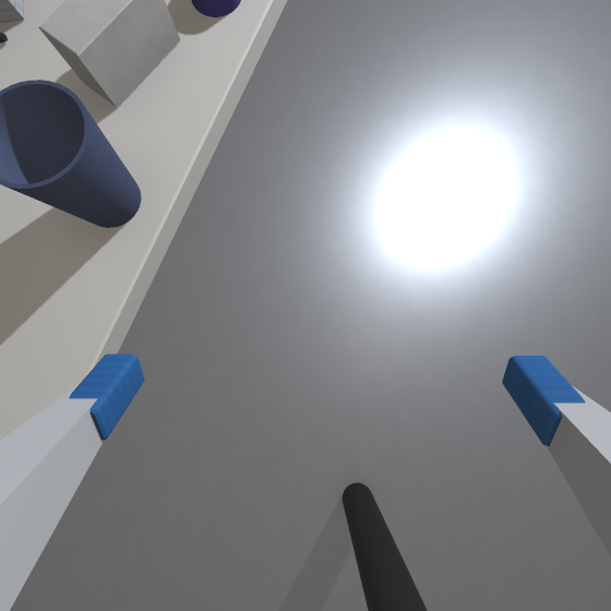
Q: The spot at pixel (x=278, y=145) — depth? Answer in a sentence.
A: The camera is separated from the spot at pixel (x=278, y=145) by 123.3 centimetres.
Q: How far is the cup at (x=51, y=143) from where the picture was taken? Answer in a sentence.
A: The distance from the camera to the cup at (x=51, y=143) is 27.3 centimetres.
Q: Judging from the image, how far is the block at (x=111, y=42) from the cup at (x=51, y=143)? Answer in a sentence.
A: Between the block at (x=111, y=42) and the cup at (x=51, y=143), the distance is 9.8 centimetres.
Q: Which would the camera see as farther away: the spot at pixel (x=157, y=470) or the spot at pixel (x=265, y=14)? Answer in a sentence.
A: Comparing the spot at pixel (x=157, y=470) with the spot at pixel (x=265, y=14), the object at greater depth is the spot at pixel (x=157, y=470).
